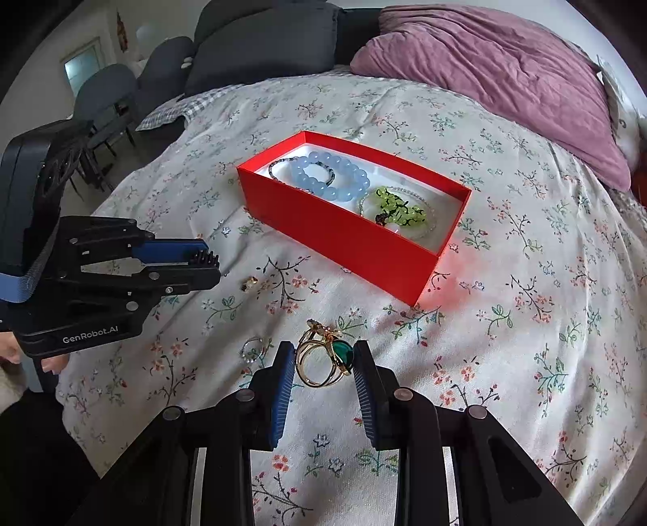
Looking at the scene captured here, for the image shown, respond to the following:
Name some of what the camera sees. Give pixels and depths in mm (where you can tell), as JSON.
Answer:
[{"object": "silver ring", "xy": [253, 350]}, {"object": "green bead bracelet", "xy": [398, 208]}, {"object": "red box", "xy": [344, 243], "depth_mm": 172}, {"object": "blue bead bracelet", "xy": [332, 176]}]

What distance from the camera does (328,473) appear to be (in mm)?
116

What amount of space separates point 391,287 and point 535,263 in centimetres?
16.2

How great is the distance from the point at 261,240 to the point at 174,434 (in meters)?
0.179

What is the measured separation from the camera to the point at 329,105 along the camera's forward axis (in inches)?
13.56

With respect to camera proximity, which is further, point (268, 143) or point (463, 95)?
point (463, 95)

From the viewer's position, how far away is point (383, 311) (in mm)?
172

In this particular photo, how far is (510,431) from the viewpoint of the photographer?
111mm

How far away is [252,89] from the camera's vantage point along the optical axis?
1.581ft

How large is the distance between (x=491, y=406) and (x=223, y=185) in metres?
0.335

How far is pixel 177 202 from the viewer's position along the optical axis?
0.866 feet

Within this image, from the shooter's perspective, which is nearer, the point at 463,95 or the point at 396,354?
the point at 396,354

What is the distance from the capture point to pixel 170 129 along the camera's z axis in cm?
64.9

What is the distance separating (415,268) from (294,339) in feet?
0.299

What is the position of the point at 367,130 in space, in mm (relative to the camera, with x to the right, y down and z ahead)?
(61, -219, 302)

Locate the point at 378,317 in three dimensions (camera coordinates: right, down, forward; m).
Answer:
(0.037, 0.023, 0.169)

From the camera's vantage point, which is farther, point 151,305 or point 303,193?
point 303,193

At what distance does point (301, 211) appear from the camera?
0.583 ft
